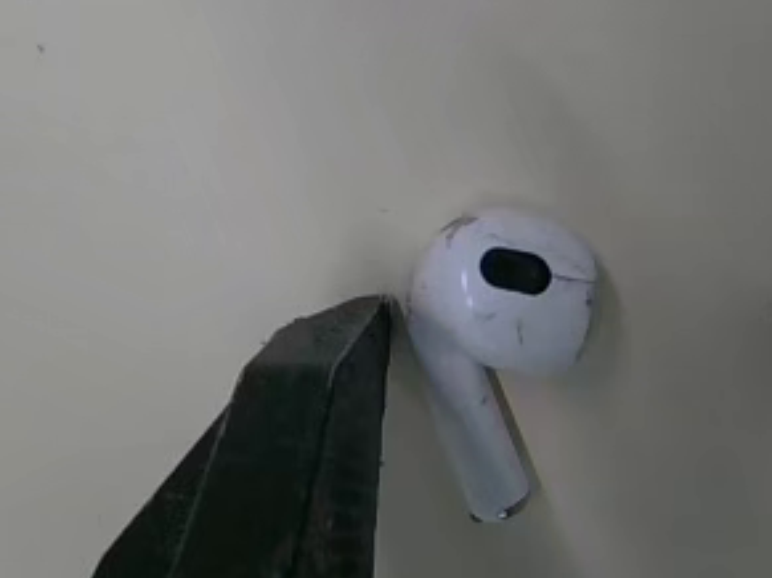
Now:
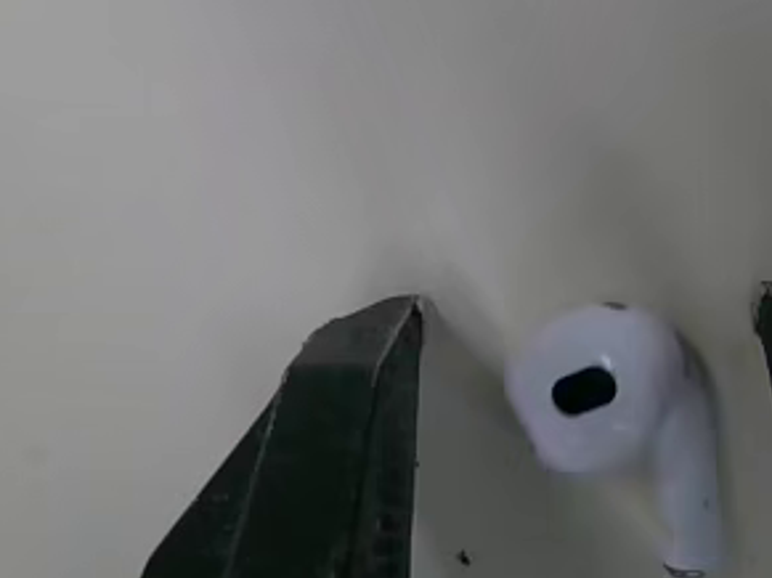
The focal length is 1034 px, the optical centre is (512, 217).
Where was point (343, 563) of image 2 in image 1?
on the gripper
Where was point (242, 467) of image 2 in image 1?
on the gripper
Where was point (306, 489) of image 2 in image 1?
on the gripper
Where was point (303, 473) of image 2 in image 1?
on the gripper
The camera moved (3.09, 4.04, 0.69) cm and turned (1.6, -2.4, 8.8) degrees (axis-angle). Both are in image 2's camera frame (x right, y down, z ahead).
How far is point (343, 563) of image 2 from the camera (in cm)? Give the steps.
Same point in image 1: it moves with the camera, so can't triangulate
Depth ≈ 6.4 cm
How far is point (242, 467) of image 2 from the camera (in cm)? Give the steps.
Same point in image 1: it moves with the camera, so can't triangulate
Depth ≈ 7.1 cm
